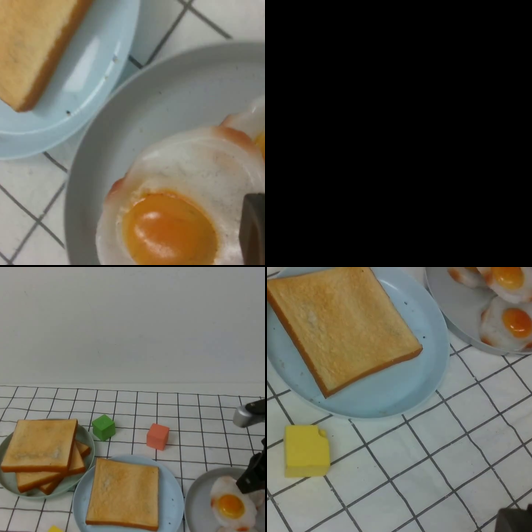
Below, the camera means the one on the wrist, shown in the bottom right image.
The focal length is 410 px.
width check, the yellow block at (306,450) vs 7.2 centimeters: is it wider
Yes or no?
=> No.
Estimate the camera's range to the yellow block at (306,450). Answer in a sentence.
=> The yellow block at (306,450) sits 32.5 centimeters from the camera.
